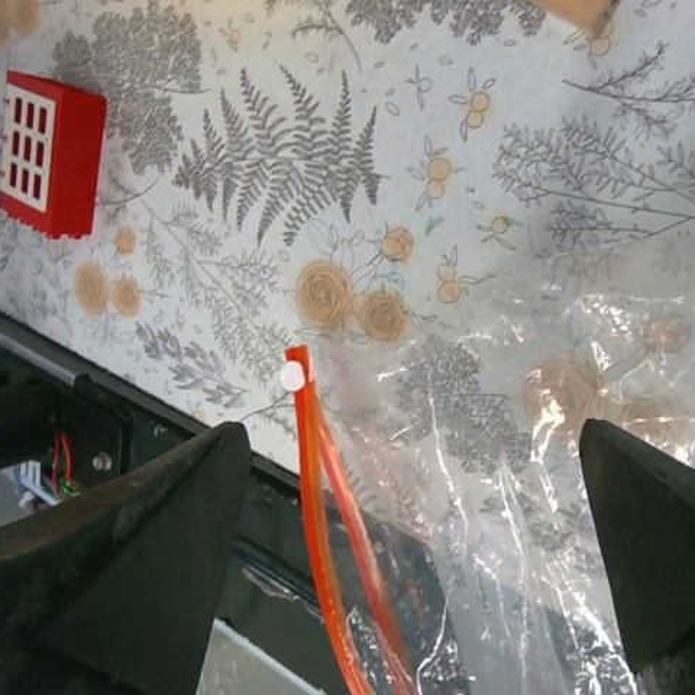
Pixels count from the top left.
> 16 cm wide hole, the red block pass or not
yes
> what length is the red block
10 cm end to end.
